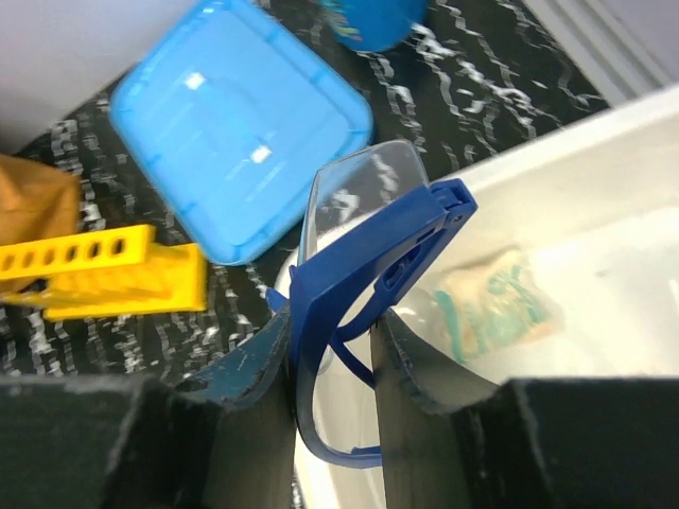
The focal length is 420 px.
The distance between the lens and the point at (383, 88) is 18 in.
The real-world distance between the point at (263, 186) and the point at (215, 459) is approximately 17 in.
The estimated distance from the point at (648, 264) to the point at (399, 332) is 13 in.
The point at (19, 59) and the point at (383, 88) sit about 18 in from each other.
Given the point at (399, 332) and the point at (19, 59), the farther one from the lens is the point at (19, 59).
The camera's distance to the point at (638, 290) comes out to 13 in.
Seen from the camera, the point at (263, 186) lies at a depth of 18 in.
